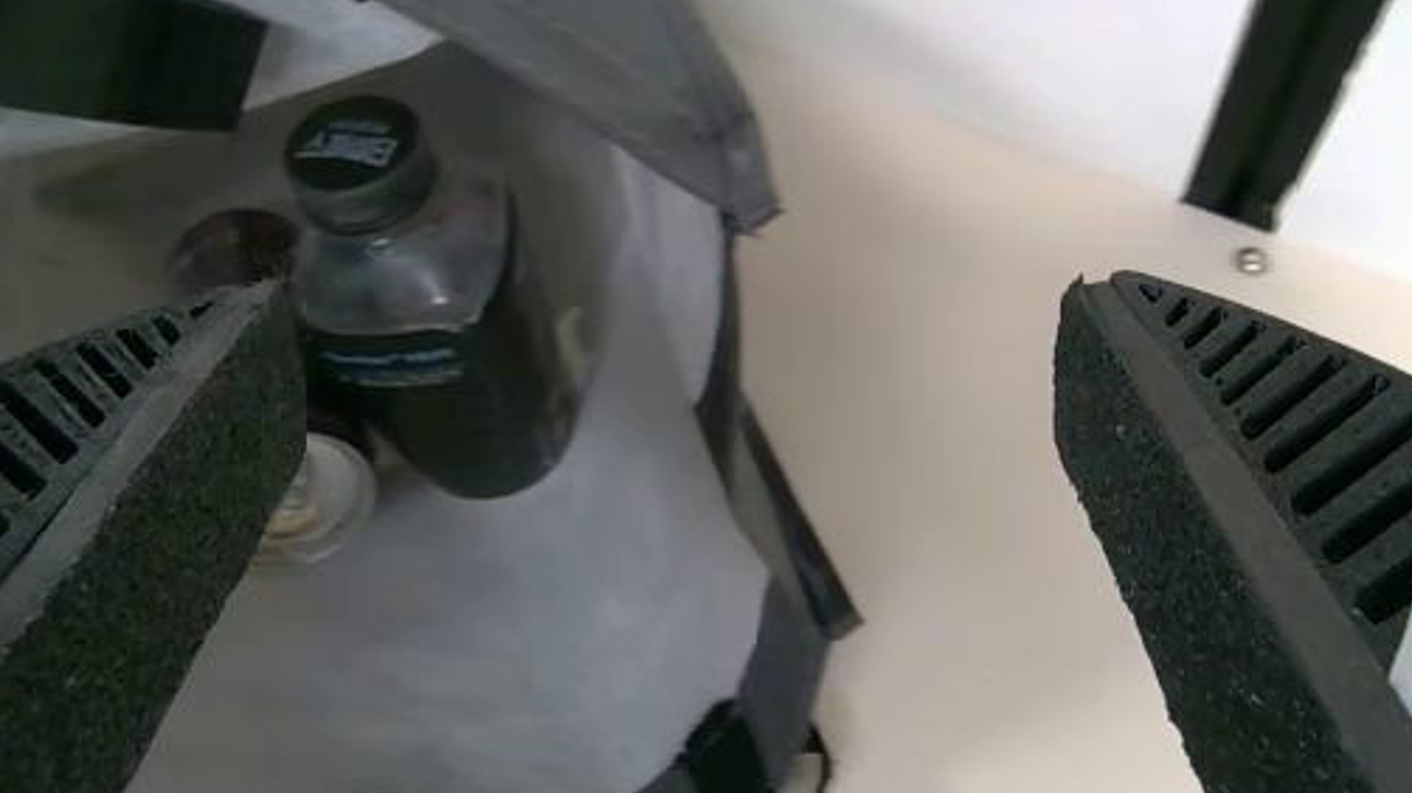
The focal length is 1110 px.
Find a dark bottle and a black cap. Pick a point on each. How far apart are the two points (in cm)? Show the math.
Dark bottle: at (423, 310), depth ≈ 31.7 cm
Black cap: at (358, 156), depth ≈ 30.1 cm
Gap across the image ≈ 4.5 cm
Depth gap = 31.7 - 30.1 = 1.6 cm
Straight-line distance = sqrt(gap across the image^2 + depth gap^2) = sqrt(4.5^2 + 1.6^2) = 4.8 cm
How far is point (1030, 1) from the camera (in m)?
0.453
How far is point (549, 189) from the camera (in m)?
0.498
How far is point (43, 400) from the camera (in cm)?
8.9
